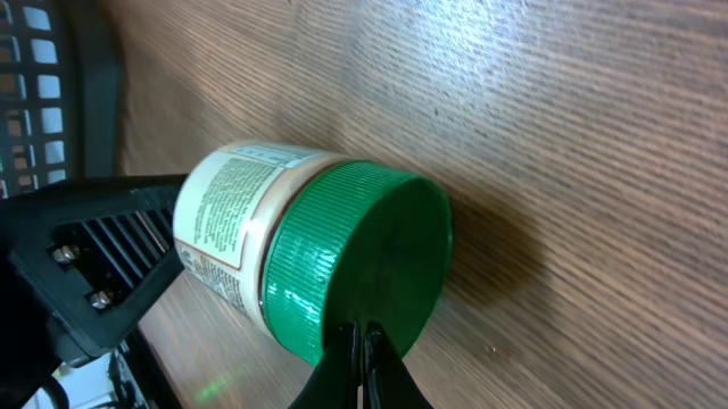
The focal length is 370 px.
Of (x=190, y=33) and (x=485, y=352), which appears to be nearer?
(x=485, y=352)

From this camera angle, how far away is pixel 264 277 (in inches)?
3.87

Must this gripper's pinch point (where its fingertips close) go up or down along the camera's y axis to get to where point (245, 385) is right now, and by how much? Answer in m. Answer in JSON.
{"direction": "down", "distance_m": 0.103}

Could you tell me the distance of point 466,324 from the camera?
0.136 meters

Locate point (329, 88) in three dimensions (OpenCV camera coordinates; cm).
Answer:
(-1.3, -5.1, 16.1)

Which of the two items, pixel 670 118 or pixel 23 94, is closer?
pixel 670 118

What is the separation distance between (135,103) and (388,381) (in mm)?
348

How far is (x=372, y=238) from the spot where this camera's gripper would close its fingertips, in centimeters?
2.6

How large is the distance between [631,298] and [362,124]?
10.7cm

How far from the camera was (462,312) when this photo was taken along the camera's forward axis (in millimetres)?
136

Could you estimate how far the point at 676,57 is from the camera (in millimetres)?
85

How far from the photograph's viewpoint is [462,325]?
137 millimetres

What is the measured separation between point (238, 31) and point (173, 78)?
3.66 inches

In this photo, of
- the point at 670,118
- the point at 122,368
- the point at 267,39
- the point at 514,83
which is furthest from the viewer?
the point at 122,368

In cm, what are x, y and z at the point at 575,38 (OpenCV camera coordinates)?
(5.7, -4.4, 9.7)

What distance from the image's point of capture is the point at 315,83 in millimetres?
166

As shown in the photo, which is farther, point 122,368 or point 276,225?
point 122,368

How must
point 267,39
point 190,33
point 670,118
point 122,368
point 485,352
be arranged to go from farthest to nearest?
point 122,368, point 190,33, point 267,39, point 485,352, point 670,118

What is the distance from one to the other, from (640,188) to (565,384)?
6.5 cm

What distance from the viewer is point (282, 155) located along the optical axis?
11.5cm

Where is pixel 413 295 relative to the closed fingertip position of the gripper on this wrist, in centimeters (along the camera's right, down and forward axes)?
(1.7, -0.6, 2.2)

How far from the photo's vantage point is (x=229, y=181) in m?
0.113

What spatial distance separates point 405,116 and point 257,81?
0.097 metres

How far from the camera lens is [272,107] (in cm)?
19.0

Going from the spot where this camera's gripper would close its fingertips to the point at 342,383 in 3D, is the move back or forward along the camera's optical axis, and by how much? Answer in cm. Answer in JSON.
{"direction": "back", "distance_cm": 3.2}

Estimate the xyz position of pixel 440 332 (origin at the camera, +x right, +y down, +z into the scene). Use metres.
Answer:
(0.032, 0.050, 0.144)

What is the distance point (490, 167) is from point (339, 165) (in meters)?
0.050
